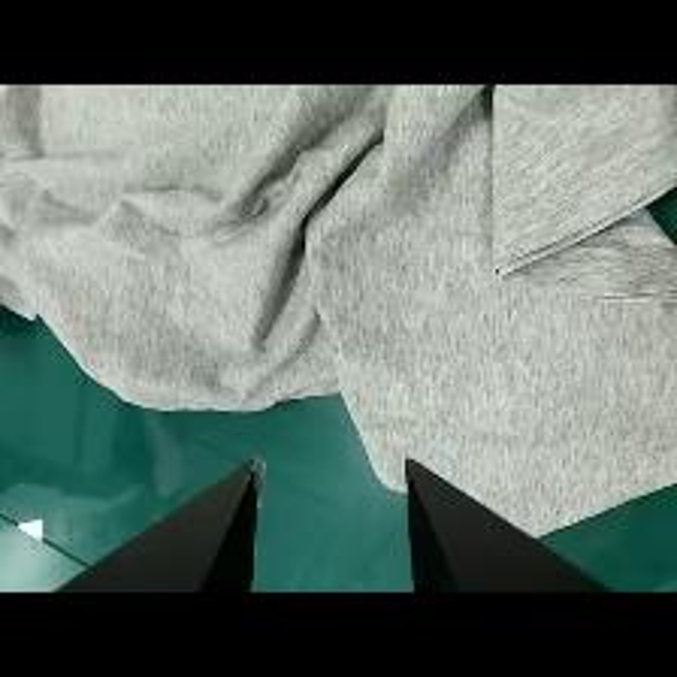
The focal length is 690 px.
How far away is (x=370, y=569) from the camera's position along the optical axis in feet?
1.309

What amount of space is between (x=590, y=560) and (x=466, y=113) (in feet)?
0.721

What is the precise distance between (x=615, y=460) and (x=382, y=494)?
0.414 ft

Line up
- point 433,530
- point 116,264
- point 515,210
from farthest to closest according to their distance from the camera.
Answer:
point 116,264 → point 515,210 → point 433,530

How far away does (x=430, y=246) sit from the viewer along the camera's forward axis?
1.119 ft

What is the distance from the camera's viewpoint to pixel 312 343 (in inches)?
15.00

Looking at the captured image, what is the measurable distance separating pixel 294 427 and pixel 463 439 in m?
0.110

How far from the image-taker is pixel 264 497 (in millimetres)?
433

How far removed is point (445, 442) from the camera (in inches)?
13.53

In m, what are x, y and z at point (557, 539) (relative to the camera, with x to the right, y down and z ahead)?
(0.130, 0.080, 0.341)

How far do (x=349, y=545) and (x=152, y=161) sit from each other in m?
0.252

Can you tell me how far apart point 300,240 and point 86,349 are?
0.544 ft

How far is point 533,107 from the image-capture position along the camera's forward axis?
0.294 meters

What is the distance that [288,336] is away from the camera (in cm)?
38.9

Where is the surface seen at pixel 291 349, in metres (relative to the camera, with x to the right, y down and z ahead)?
(-0.001, -0.015, 0.389)

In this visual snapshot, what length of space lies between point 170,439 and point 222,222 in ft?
0.518

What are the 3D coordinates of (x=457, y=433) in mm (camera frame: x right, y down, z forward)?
(81, 28, 341)

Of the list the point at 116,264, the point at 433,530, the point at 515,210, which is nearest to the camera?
the point at 433,530

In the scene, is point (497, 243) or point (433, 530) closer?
point (433, 530)

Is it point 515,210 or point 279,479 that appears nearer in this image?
point 515,210

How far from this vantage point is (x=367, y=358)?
13.84 inches

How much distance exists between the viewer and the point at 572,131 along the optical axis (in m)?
0.287
